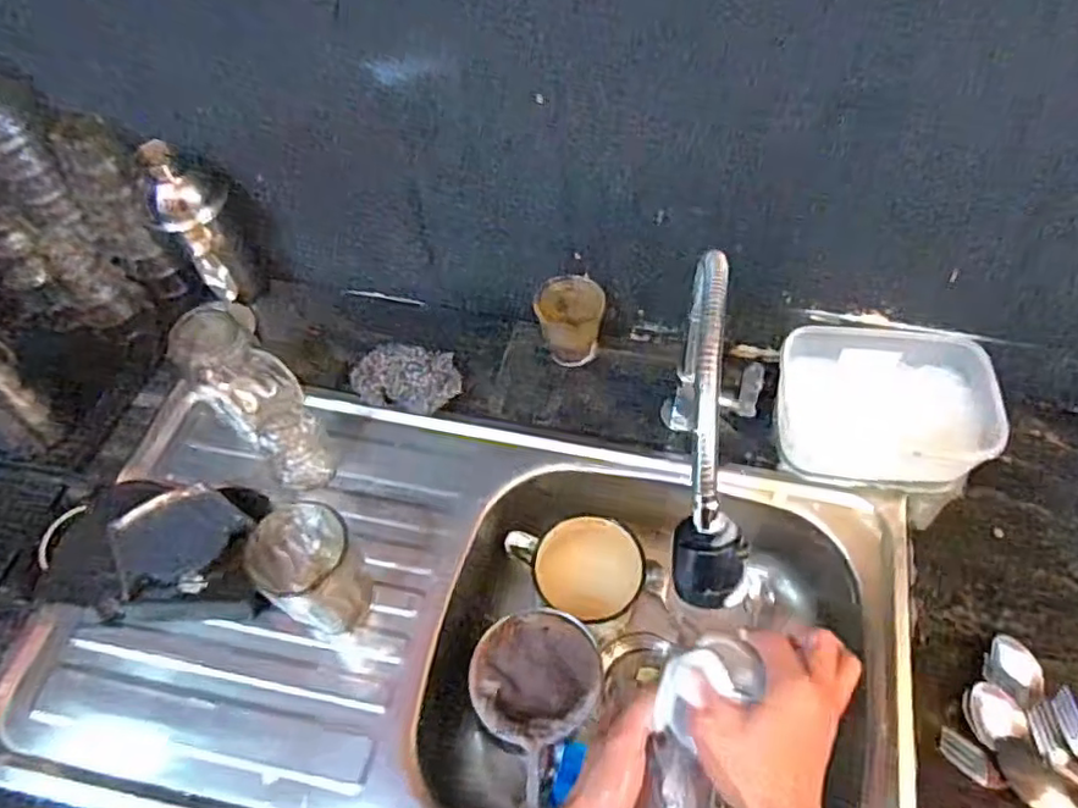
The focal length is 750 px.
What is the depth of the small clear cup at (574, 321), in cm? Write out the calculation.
Edge pixels: (569, 275), (569, 368)
True size ≈ 9.9 cm
Size in pixels = 368 - 275 = 93 px
Depth = focal length · true size / size in pixels = 750 · 9.9 / 93 = 79.8 cm
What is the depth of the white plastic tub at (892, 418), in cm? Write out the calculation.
Edge pixels: (775, 408), (1005, 408)
True size ≈ 22.8 cm
Size in pixels = 1005 - 775 = 230 px
Depth = focal length · true size / size in pixels = 750 · 22.8 / 230 = 74.3 cm
